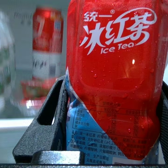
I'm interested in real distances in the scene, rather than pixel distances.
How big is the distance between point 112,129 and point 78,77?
3.1 cm

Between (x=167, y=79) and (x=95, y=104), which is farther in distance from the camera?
(x=167, y=79)

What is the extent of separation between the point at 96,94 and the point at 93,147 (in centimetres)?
2.7

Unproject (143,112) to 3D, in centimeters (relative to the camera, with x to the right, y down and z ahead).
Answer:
(2.9, 1.4, 7.1)

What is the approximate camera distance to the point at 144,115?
71 millimetres

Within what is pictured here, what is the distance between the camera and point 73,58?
0.259 feet

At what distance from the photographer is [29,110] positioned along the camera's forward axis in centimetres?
21.4

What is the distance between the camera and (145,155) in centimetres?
7.2

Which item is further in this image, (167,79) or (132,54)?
(167,79)

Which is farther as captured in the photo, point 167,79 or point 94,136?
point 167,79

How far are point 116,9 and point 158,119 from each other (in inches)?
2.35

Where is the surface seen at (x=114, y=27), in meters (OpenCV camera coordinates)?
(0.015, -0.027, 0.072)

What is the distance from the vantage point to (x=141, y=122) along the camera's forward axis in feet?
0.233

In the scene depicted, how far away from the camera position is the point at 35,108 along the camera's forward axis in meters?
0.218

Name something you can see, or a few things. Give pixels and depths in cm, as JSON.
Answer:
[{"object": "red ice tea bottle", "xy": [119, 69], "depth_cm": 7.2}]

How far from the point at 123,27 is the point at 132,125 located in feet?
0.154

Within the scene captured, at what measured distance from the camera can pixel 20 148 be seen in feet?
0.209

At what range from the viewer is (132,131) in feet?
0.235
